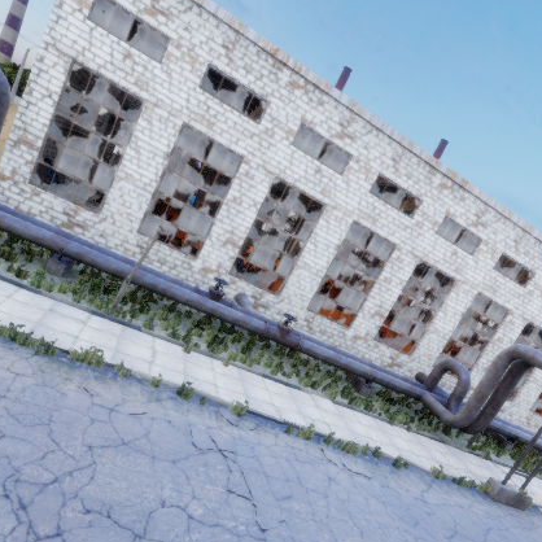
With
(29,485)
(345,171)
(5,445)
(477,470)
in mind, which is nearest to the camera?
(29,485)

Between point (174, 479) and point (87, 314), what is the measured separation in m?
6.94

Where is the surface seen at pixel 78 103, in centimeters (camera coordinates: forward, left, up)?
(2381, 1021, 875)

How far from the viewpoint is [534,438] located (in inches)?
533

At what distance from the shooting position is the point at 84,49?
17339 mm

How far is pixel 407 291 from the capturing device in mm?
43191

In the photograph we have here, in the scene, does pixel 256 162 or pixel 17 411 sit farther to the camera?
pixel 256 162

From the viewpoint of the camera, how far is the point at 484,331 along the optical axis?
211 feet

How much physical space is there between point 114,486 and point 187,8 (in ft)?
58.0

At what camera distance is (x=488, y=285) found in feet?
77.5

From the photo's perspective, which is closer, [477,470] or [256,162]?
[477,470]

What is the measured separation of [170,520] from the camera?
6.42 meters

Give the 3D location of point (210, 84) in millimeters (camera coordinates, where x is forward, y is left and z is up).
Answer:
(31271, 4163, 12845)

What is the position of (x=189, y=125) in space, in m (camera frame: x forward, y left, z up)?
(18.62, 3.39, 6.03)

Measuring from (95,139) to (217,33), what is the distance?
1703 cm

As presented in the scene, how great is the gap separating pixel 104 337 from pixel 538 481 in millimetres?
20564

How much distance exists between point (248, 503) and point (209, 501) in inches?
34.0

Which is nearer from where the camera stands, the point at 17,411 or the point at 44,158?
the point at 17,411

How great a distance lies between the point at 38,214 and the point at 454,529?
19.0 m

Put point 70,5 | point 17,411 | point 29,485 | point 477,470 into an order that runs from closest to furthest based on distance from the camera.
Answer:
point 29,485, point 17,411, point 477,470, point 70,5

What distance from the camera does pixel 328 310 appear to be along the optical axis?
988 inches

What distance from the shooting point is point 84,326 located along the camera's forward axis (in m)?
11.9

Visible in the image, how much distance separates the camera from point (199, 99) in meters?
18.5
